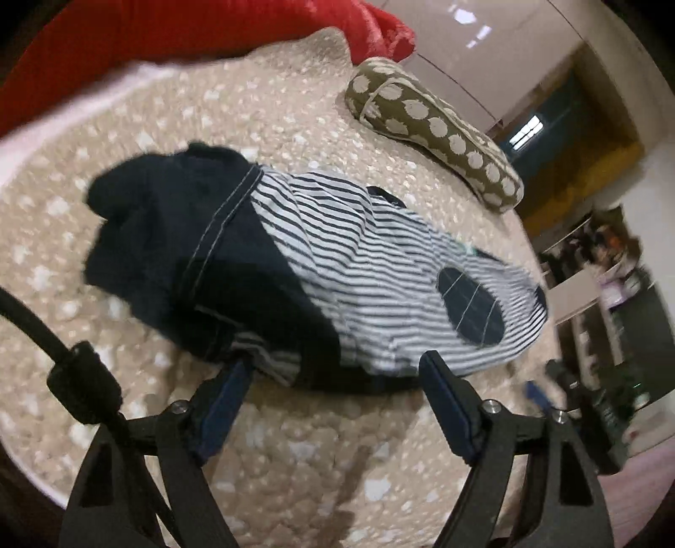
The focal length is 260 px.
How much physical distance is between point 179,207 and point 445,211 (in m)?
0.32

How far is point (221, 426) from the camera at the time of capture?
70mm

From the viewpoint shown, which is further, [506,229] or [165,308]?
[506,229]

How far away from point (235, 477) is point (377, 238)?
17.8 centimetres

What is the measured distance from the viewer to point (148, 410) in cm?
8.5

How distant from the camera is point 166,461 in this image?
0.149 feet

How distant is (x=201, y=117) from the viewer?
0.18 metres

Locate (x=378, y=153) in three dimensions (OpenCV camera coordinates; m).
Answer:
(0.058, -0.175, 0.315)

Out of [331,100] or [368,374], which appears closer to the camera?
[368,374]

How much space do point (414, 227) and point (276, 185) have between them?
0.13m

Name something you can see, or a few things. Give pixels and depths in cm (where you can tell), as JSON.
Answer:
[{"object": "beige bedspread", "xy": [295, 463], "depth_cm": 10.9}, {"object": "red blanket", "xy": [168, 33]}, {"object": "pants", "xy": [295, 261]}]

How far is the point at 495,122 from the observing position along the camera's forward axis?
1.50 m

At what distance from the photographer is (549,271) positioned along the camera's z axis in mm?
1690

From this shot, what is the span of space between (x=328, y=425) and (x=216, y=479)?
6.7 centimetres

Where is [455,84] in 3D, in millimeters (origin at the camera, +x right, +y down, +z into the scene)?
(914, -1519, 1385)

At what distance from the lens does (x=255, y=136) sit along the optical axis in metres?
0.20

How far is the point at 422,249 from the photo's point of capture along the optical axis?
0.686 ft
